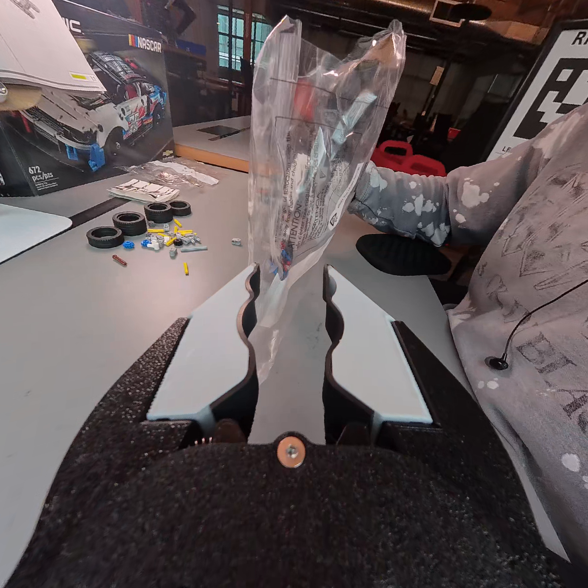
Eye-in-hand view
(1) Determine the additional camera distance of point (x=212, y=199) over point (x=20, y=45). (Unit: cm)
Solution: 25.3 cm.
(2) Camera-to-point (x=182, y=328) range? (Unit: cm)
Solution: 9.0 cm.
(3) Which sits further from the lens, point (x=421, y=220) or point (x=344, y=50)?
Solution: Point (x=344, y=50).
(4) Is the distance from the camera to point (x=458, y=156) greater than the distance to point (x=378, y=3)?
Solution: Nope.
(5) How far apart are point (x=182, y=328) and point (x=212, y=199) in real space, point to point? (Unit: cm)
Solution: 52.8 cm.
